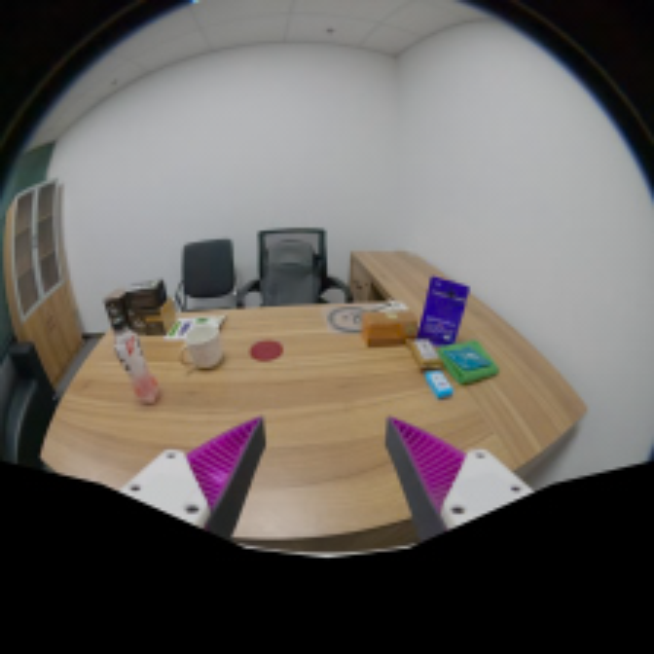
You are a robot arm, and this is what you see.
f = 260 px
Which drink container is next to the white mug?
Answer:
A bottle with a pink lower part stands next to the white mug.
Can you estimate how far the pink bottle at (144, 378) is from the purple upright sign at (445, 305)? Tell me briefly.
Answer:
Roughly 790 millimetres.
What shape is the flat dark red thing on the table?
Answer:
It is round, like a disc.
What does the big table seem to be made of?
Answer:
Wood, or a wood-look board
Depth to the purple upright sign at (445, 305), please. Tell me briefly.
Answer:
676 millimetres from the camera.
